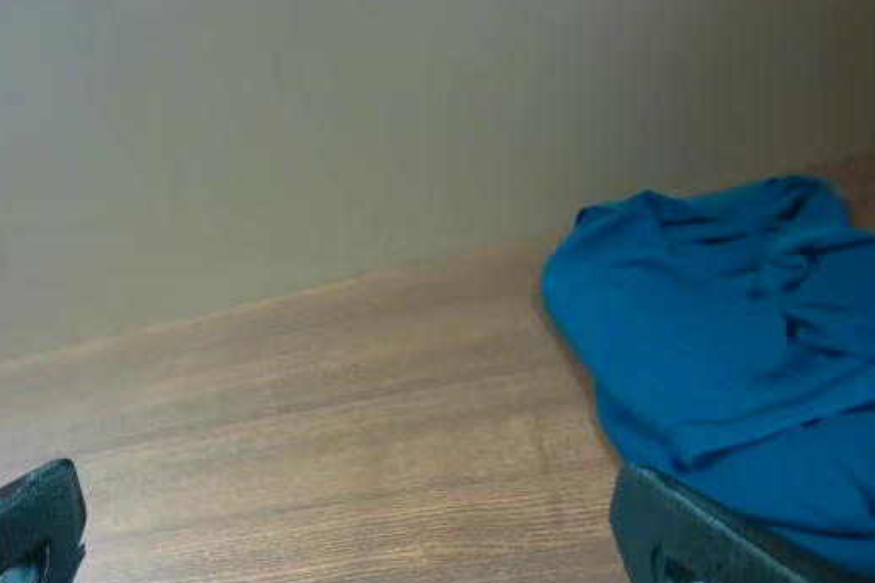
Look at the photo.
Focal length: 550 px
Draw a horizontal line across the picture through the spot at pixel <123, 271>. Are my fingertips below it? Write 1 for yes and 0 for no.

1.

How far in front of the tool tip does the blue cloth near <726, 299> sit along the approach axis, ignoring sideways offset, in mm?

That'd be 263 mm.

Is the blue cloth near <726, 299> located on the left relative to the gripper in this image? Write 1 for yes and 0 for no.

0

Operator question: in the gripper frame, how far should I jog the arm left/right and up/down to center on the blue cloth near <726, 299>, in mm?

The gripper should go 246 mm right and 90 mm down.

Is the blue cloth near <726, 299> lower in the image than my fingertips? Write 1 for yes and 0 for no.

0.

